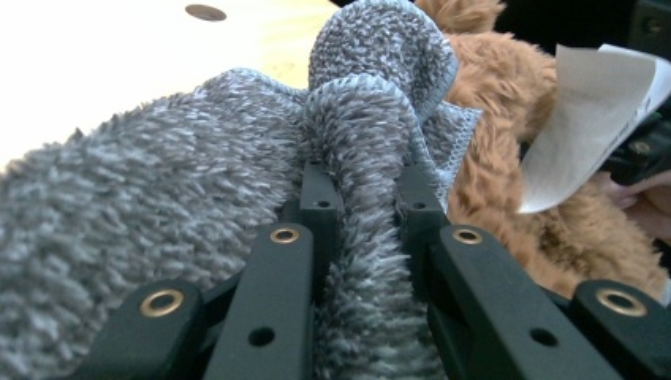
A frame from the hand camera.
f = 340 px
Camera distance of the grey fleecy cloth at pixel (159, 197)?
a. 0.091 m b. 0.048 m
a
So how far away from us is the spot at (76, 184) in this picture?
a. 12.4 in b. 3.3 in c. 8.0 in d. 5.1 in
b
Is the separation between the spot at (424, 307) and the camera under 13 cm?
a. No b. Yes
b
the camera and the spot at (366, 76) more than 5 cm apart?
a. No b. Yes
b
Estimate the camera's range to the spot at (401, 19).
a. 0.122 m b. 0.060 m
a
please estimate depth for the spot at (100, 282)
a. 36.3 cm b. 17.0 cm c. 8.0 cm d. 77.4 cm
c
